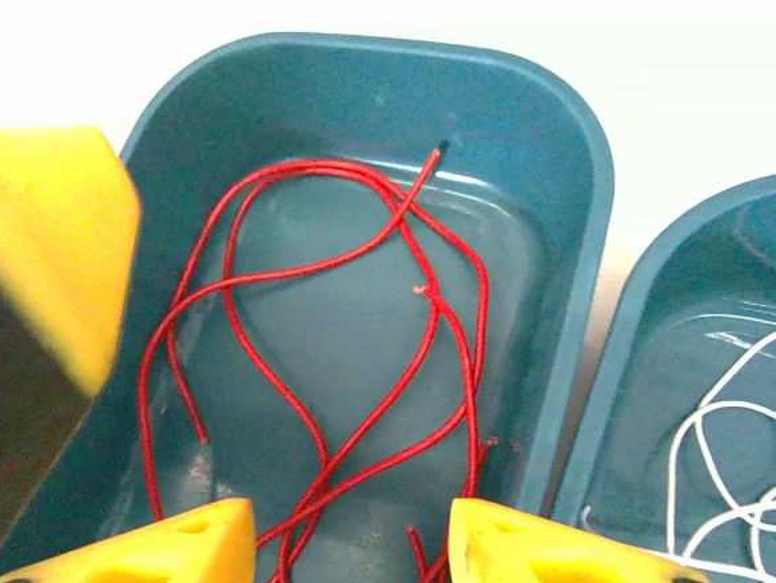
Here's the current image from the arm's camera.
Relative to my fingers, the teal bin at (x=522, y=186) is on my right.
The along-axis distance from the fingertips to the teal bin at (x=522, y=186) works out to 13 centimeters.
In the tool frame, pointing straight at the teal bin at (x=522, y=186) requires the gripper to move up.
